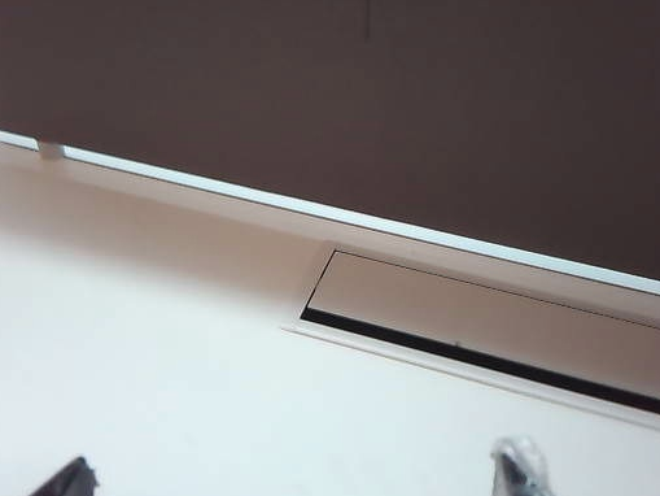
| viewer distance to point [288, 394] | 407 mm |
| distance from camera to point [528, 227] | 494 mm |
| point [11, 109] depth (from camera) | 581 mm |
